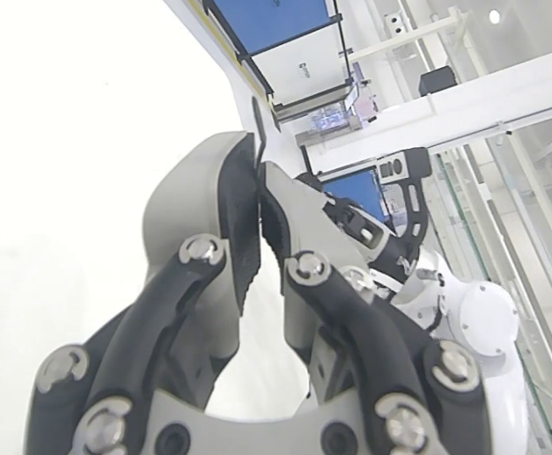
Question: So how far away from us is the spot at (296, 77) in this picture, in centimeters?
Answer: Estimated at 342.7 centimeters.

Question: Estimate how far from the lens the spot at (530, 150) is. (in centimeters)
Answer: Close to 459.4 centimeters.

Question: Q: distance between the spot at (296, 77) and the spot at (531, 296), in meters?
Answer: Around 3.868 meters, point to point.

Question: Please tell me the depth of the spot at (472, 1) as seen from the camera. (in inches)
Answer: I'd say 171.0 inches.

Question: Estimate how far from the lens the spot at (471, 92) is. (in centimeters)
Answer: It's 309.1 centimeters away.

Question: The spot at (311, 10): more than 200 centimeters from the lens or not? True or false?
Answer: True

